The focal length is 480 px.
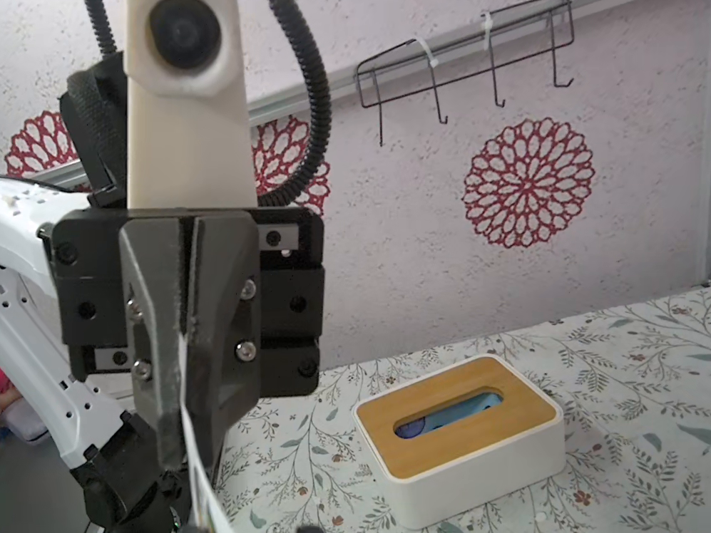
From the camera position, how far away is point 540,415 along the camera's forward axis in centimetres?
50.3

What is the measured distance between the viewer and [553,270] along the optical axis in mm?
797

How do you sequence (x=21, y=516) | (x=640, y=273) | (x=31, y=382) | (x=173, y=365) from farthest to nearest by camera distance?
(x=640, y=273) → (x=21, y=516) → (x=31, y=382) → (x=173, y=365)

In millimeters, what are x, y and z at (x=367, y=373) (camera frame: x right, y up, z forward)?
(11, -145, 707)

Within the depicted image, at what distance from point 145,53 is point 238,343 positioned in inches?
3.42

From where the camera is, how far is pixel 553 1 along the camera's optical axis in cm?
62.9

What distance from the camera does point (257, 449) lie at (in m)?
0.611

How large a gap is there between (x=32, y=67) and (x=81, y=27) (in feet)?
0.294

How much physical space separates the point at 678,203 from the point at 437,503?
556 millimetres

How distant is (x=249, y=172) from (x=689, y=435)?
0.536 metres

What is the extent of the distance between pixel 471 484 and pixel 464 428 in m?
0.049

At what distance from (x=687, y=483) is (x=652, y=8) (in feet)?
1.659

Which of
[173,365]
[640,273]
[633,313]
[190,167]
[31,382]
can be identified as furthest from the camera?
[640,273]

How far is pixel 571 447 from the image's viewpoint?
1.778ft

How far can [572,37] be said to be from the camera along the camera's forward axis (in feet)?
2.131

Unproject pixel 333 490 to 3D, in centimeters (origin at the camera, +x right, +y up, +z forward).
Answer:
(-2.9, -23.4, 53.4)

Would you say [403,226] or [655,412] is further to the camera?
[403,226]

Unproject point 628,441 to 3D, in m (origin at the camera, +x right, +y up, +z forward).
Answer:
(0.260, -0.163, 0.540)

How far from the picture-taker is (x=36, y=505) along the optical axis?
579 millimetres

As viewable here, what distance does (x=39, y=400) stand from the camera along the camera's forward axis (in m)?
0.395

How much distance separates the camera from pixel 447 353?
2.354ft

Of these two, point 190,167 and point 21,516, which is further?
point 21,516
